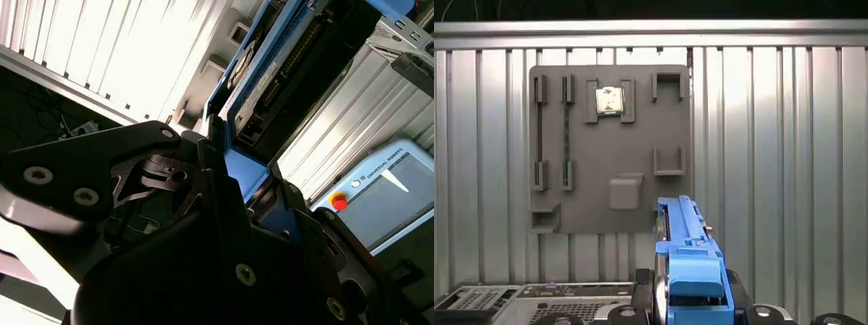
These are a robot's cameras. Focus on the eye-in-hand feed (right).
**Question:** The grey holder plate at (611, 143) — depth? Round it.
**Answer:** 0.49 meters

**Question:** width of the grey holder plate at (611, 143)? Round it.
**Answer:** 0.20 meters

